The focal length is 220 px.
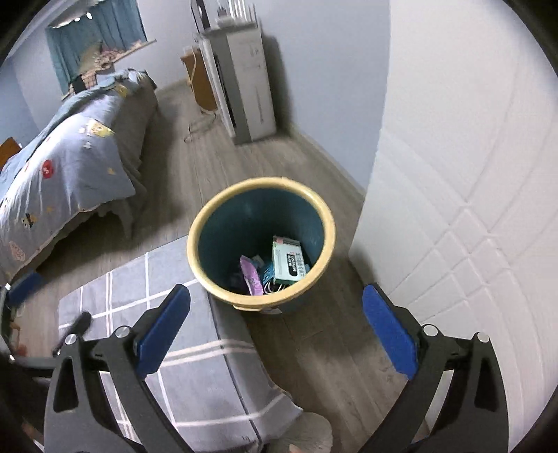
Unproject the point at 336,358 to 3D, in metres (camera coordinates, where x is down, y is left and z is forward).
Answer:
(0.318, -0.150, 0.437)

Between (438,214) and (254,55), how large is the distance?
908 millimetres

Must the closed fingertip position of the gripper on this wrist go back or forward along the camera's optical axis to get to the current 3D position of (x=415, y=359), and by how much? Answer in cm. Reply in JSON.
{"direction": "back", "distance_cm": 7.6}

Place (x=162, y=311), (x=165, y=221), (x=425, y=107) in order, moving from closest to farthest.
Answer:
1. (x=162, y=311)
2. (x=425, y=107)
3. (x=165, y=221)

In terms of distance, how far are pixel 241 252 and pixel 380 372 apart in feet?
1.569

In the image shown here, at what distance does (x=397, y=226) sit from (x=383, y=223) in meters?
0.039

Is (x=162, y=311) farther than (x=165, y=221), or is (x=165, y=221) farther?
(x=165, y=221)

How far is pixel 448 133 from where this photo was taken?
0.156 m

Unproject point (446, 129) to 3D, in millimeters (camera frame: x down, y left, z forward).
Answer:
(-105, -183, 157)

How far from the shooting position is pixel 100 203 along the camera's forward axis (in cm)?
59.6

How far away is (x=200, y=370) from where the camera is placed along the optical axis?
263mm

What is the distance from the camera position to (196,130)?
4.025 ft

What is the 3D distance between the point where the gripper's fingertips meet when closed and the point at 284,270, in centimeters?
32.5

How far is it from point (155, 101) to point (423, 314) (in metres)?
2.456

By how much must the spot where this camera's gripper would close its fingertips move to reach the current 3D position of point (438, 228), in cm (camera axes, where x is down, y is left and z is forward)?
(-3.6, -21.3, 9.2)

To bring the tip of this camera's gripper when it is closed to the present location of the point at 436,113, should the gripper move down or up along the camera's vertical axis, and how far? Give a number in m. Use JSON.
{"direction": "up", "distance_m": 0.161}

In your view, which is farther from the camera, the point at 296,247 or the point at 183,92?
the point at 183,92

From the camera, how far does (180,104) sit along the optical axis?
1.699 metres

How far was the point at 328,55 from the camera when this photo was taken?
0.450 meters

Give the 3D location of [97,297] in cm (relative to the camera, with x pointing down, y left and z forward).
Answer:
(16.5, 42.2, 35.6)

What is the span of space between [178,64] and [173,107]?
3.906 ft

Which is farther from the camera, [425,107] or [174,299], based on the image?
[425,107]

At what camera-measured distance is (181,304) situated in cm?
9.6

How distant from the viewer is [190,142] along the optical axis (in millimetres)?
1130

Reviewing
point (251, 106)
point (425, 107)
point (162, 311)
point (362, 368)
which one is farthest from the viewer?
point (251, 106)

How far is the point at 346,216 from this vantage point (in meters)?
0.679

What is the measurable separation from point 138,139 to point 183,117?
584 millimetres
